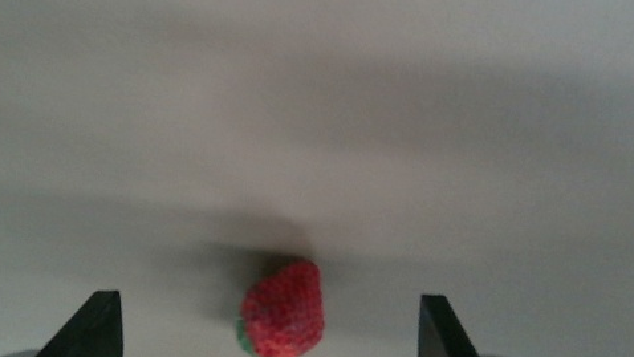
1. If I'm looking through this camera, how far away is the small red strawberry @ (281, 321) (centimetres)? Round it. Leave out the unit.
19
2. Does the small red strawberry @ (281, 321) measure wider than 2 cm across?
yes
